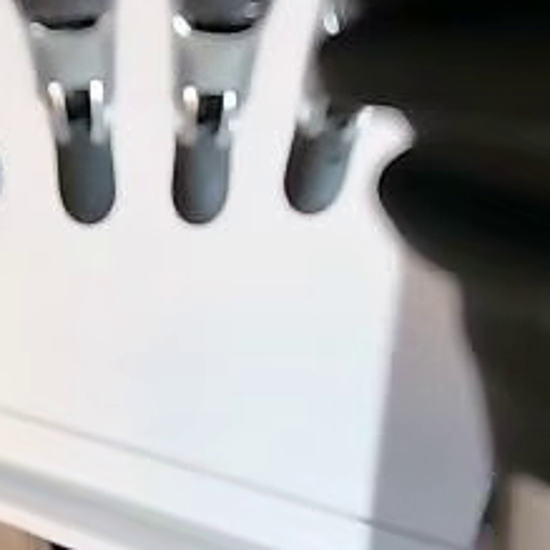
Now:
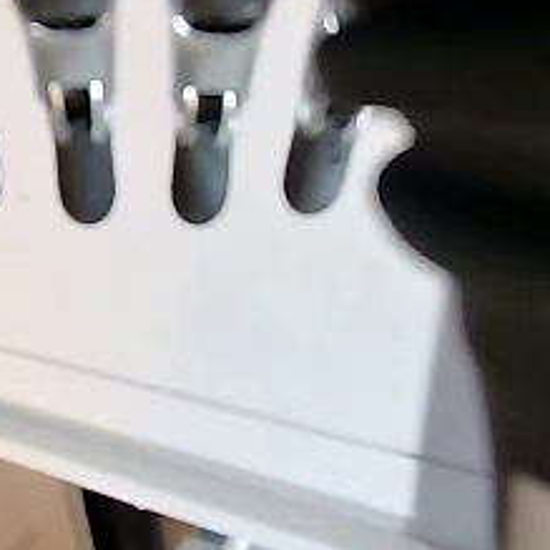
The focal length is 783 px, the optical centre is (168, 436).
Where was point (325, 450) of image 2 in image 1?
[284, 511]
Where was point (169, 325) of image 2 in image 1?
[131, 385]
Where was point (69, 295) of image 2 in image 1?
[32, 352]
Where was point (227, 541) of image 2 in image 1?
out of view
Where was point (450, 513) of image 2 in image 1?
out of view
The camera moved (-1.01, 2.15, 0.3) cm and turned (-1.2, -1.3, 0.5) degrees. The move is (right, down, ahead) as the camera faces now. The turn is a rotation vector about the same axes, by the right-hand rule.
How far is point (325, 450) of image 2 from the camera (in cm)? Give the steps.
Match in image 1: (284, 511)
Lens distortion: small
Corrected for the turn = (284, 511) rotated by (1.2, 1.3, -0.5) degrees = (303, 494)
Shift in y = 494 - 450 = 44 px
Pixels from centre = 494 - 436 = 58 px
Depth = (focal length × move down - pixels from centre × move ahead) / shift = (783 × 2.15 - 58 × 0.3) / 44 = (1683.45 - 17.4) / 44 = 1666.05 / 44 = 37.9 cm
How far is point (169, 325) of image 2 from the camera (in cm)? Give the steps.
Match in image 1: (131, 385)
Lens distortion: small
Corrected for the turn = (131, 385) rotated by (1.2, 1.3, -0.5) degrees = (148, 369)
Shift in y = 369 - 325 = 44 px
Pixels from centre = 369 - 436 = -67 px
Depth = (focal length × move down - pixels from centre × move ahead) / shift = (783 × 2.15 - (-67) × 0.3) / 44 = (1683.45 - (-20.1)) / 44 = 1703.55 / 44 = 38.7 cm
